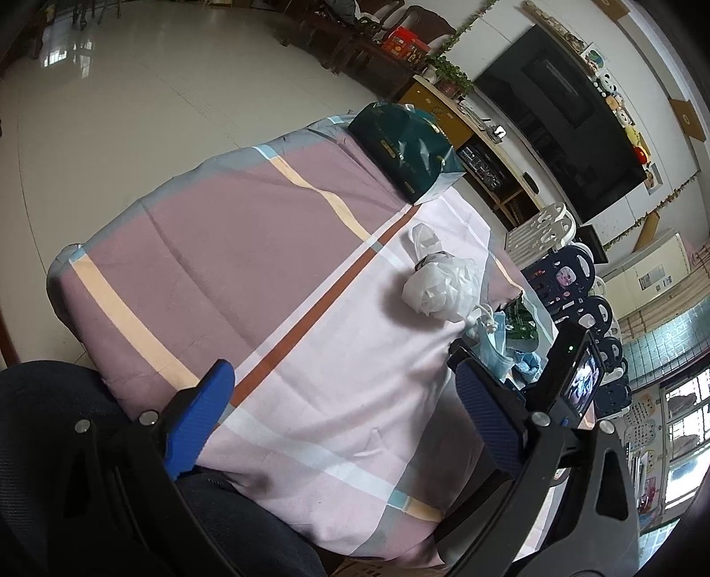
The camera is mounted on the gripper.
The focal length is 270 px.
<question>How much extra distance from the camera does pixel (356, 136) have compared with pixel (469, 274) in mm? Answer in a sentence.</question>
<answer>The extra depth of pixel (356, 136) over pixel (469, 274) is 128 millimetres.</answer>
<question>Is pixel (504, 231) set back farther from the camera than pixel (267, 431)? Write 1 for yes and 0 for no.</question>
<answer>1</answer>
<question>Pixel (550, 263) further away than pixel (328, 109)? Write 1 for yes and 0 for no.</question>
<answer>0</answer>
